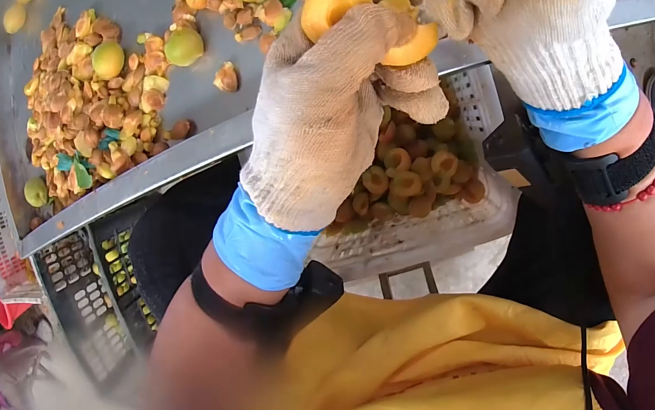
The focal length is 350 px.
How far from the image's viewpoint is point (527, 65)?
0.119 m

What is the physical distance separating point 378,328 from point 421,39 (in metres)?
0.285

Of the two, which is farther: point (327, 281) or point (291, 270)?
point (327, 281)

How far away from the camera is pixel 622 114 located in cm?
11.2

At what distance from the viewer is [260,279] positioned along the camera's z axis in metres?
0.210

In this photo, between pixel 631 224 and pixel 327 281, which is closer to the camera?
pixel 631 224

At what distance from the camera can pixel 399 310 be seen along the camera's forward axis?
372 mm

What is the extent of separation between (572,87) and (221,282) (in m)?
0.224

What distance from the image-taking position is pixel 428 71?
0.551 feet

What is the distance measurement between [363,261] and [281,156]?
346 millimetres

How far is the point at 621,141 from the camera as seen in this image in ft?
0.392

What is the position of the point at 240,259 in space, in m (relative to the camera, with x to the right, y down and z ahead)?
(-0.053, 0.033, 0.204)

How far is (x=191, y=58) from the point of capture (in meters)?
0.306

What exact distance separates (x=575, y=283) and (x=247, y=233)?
0.270 metres

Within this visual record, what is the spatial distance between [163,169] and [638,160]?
353 mm

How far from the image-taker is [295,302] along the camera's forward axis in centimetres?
25.6

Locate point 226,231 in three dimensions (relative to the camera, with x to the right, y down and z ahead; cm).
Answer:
(-6.0, 1.6, 20.1)

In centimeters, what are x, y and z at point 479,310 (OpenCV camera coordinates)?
(13.9, 10.4, 29.9)

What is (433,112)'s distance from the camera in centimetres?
18.3

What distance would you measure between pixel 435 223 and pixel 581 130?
1.376 ft
